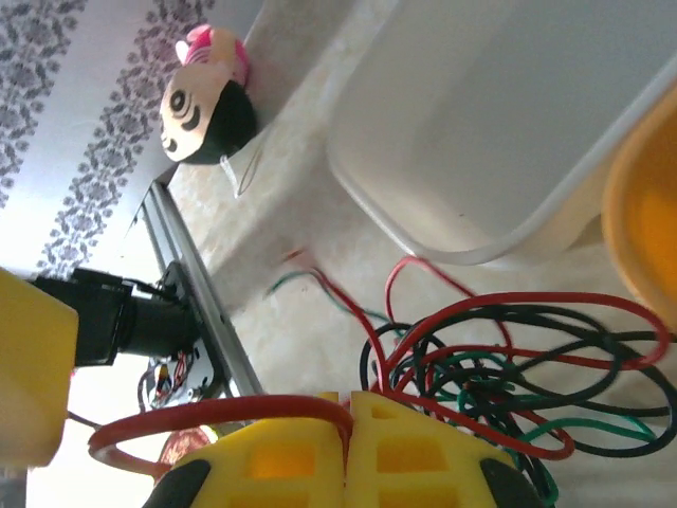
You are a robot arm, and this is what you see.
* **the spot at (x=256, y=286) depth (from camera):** 0.393 metres
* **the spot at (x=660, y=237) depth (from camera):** 0.159 metres
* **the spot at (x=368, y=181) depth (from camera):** 0.251 metres
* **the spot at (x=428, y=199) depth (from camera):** 0.275 metres
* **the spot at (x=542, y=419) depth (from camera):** 0.189 metres
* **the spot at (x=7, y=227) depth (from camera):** 0.602 metres
